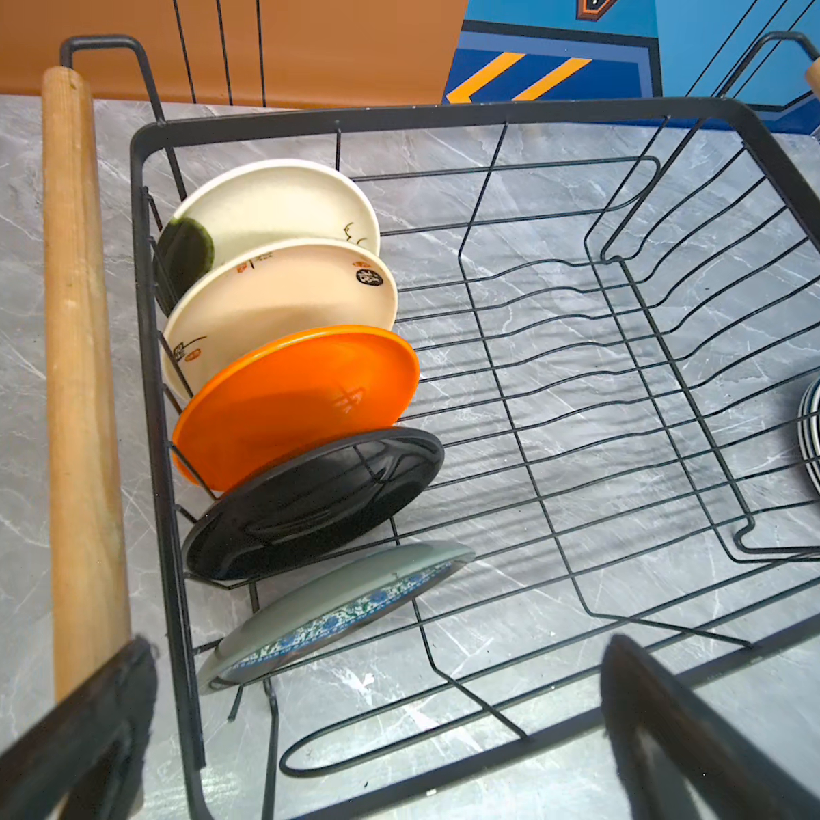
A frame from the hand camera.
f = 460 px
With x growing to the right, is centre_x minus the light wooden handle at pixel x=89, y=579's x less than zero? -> No.
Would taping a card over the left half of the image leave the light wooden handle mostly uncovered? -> No.
